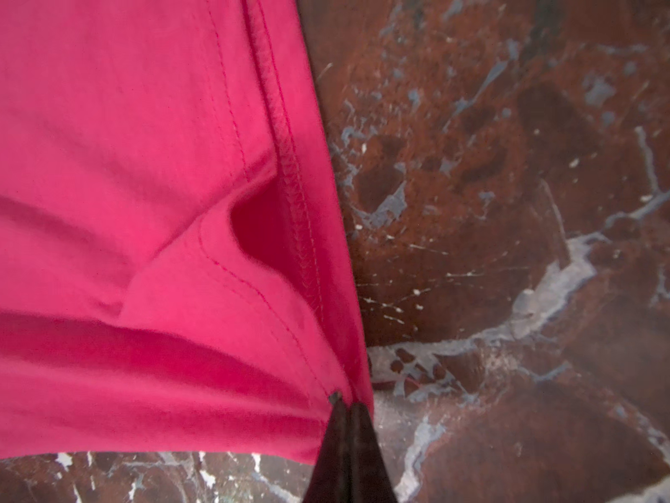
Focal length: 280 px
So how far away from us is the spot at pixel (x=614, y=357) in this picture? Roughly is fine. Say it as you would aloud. Nine centimetres
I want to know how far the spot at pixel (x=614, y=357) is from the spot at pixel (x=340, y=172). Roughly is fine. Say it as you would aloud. Eleven centimetres
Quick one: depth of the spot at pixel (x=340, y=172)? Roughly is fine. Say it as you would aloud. Ten centimetres
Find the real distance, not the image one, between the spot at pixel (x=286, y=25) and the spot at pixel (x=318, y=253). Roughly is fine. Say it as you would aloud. Seven centimetres
